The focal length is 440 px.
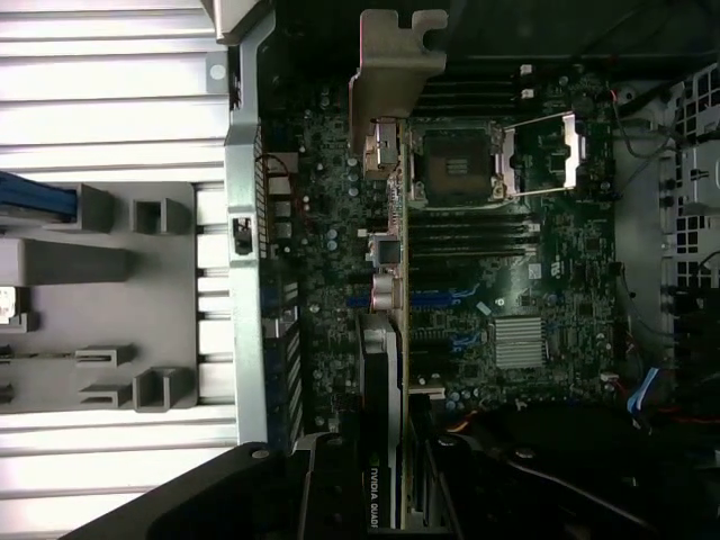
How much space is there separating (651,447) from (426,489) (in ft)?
1.004

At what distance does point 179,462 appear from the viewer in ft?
1.366

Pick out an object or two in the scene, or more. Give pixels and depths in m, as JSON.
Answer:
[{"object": "open processor socket", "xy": [456, 169], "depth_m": 0.392}, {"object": "small silver heatsink", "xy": [518, 341], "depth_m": 0.395}, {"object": "silver end bracket", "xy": [396, 62], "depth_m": 0.120}]

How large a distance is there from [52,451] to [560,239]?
513 millimetres

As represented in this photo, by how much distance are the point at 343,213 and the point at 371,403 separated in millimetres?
271

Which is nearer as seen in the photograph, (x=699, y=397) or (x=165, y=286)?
(x=699, y=397)

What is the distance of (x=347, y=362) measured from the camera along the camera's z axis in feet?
1.298

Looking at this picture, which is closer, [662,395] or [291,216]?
[662,395]

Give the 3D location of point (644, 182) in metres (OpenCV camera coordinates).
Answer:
(0.269, -0.088, 0.413)

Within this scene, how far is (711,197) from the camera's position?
318mm

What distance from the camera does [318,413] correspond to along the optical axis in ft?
1.297

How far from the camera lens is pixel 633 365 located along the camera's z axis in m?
0.403

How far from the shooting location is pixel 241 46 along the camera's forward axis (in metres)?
0.254

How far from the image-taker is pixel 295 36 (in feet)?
1.072

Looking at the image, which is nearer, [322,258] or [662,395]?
[662,395]

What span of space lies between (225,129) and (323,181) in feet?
0.354

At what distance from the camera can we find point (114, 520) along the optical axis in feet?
0.243

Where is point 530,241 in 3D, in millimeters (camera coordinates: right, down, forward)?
(153, -31, 394)
